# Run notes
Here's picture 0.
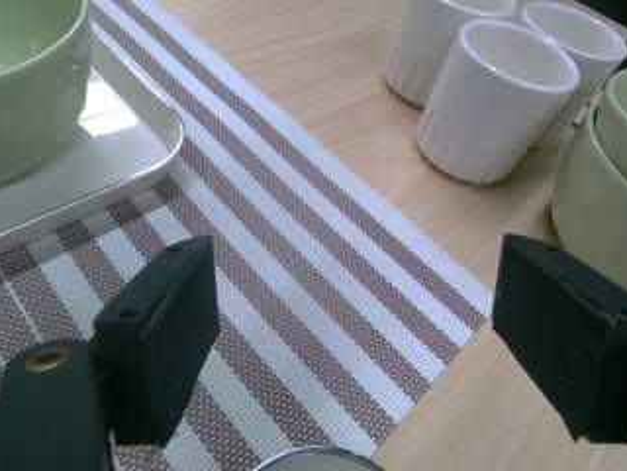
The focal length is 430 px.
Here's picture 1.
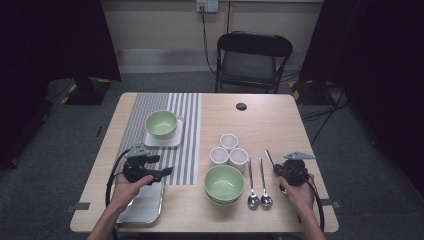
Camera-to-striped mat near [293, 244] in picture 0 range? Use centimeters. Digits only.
19.8
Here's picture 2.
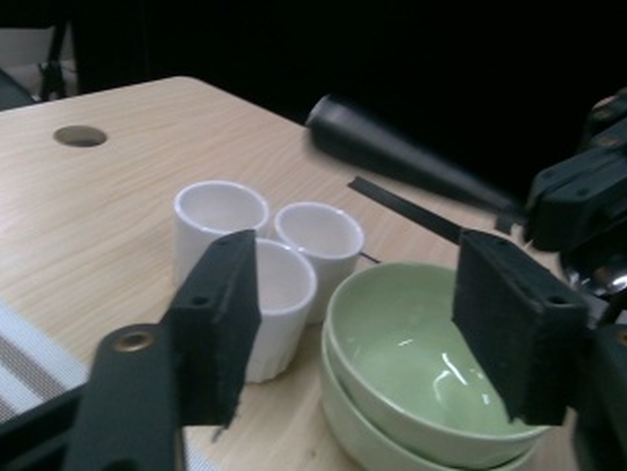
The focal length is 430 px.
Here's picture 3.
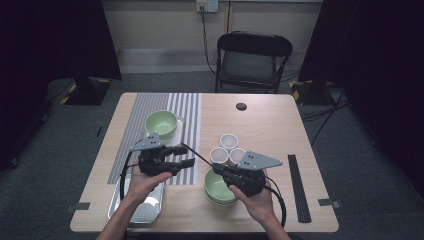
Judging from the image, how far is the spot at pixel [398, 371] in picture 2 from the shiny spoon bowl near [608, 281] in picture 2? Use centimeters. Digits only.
14.6
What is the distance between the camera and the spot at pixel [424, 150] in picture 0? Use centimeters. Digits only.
24.8
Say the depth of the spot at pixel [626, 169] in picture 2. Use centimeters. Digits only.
13.8
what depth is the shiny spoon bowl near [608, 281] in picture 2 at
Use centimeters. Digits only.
14.9
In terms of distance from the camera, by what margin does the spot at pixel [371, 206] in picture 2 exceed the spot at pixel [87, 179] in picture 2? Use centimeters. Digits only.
8.3
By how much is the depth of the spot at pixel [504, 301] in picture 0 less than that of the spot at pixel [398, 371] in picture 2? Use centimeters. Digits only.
16.9
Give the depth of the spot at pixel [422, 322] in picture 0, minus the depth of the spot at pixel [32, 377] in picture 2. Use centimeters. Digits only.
-4.8
